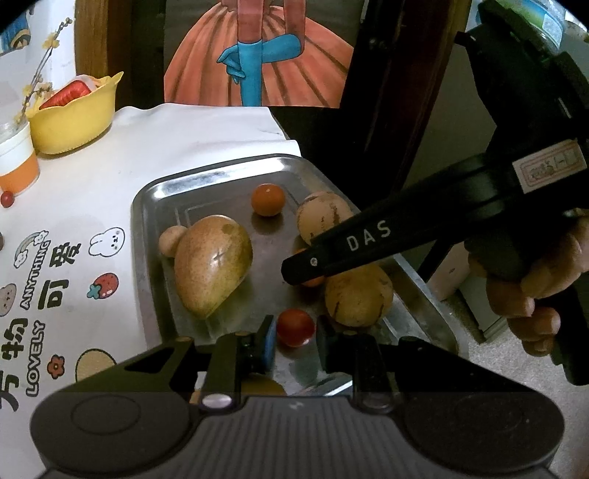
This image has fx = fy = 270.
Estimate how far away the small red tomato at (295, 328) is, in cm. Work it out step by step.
Physical size ≈ 2.5 cm
Edge pixels: (295, 308), (295, 348)
Size in pixels = 348 - 308 = 40 px
Distance = focal length × physical size / size in pixels = 270 × 2.5 / 40 = 16.9 cm
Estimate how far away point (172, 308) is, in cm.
18.3
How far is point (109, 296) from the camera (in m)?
0.179
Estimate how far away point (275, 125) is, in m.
0.451
